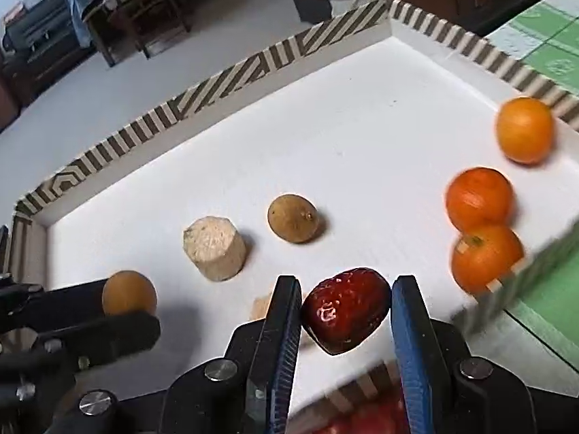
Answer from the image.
Would you say the rough brown round fruit near (294, 220) is narrower than 60 mm?
(A) No
(B) Yes

B

Does the rough brown round fruit near (294, 220) need to move down or up in the image so that it reaches the white tray near (362, 113)?
(A) up
(B) down

A

